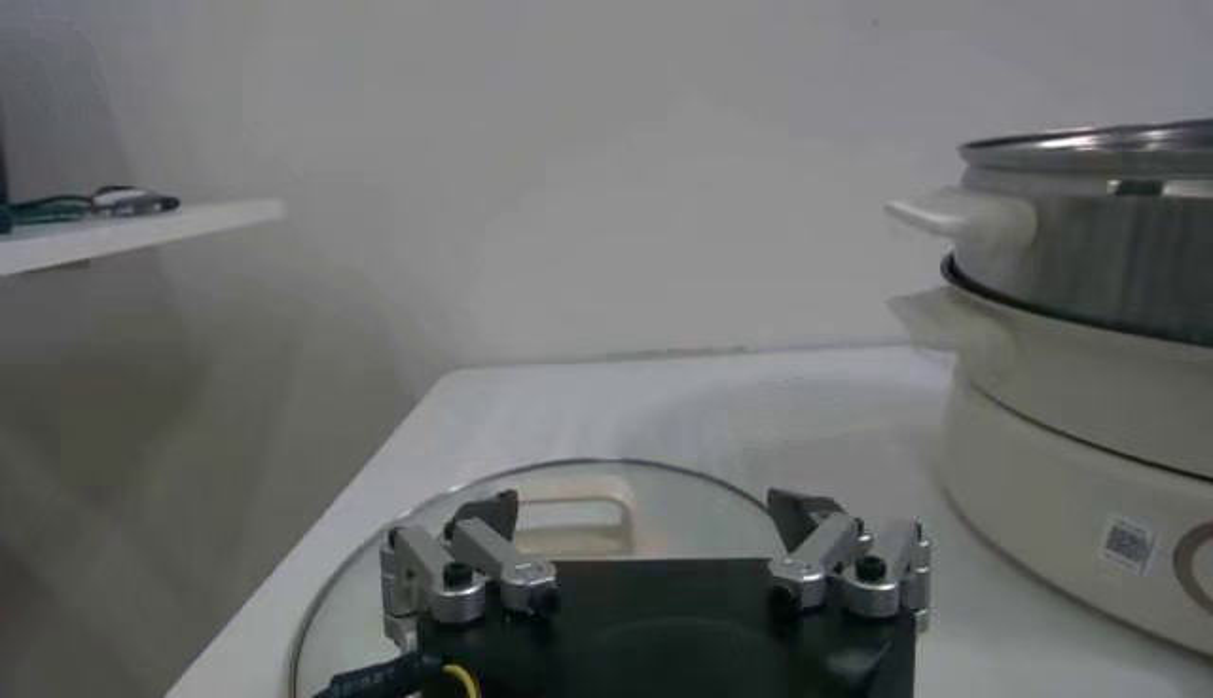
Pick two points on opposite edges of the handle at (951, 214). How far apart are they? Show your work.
Physical size ≈ 7.7 cm
Edges: (885, 207), (1036, 223)
Size in pixels = √((1036 − 885)² + (223 − 207)²) = 152 px
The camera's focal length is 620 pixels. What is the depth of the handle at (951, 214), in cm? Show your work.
Distance from the camera = focal length × physical size / size in pixels = 620 × 7.7 / 152 = 31.4 cm
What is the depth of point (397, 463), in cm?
51.9
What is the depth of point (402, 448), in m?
0.544
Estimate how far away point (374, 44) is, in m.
0.618
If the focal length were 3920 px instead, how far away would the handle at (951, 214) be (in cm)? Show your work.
Distance from the camera = focal length × physical size / size in pixels = 3920 × 7.7 / 152 = 198.6 cm
